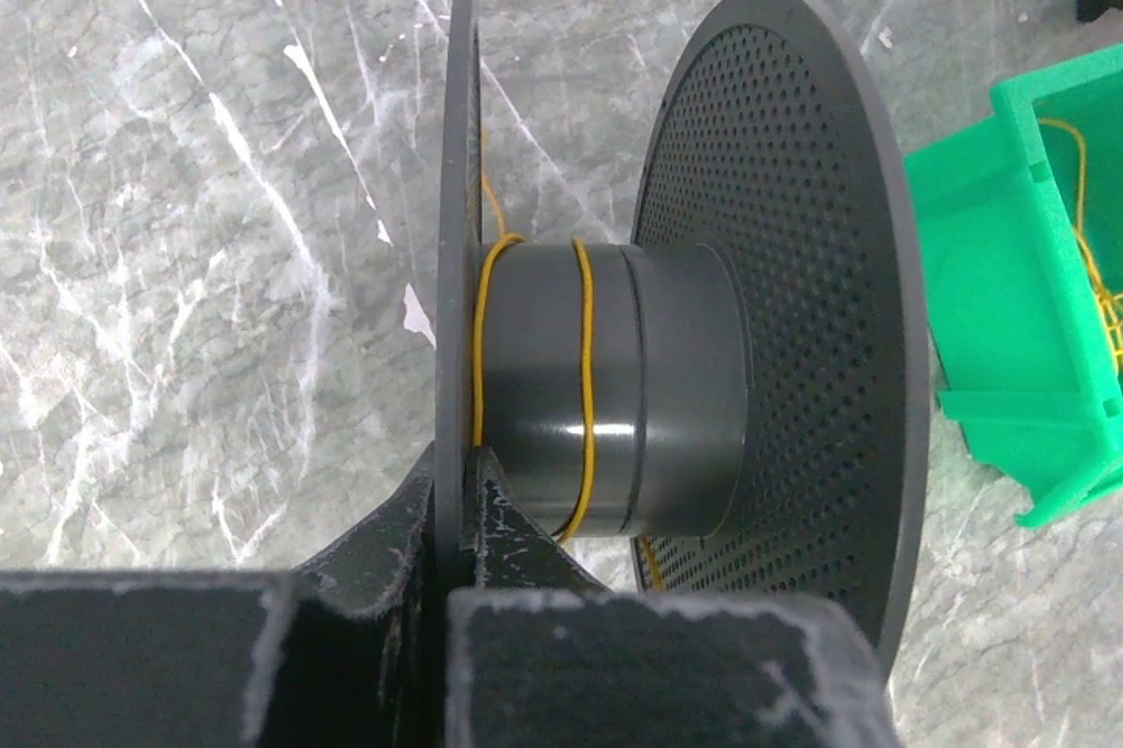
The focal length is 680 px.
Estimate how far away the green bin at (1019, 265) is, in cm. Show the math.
Physical span: about 18.4 cm
Edge pixels: (1030, 72), (1030, 527)
Span in the image = 527 - 72 = 455 px
Depth = focal length * physical span / span in the image = 680 * 18.4 / 455 = 27.5 cm
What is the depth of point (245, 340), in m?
0.277
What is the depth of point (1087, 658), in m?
0.325
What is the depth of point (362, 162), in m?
0.286
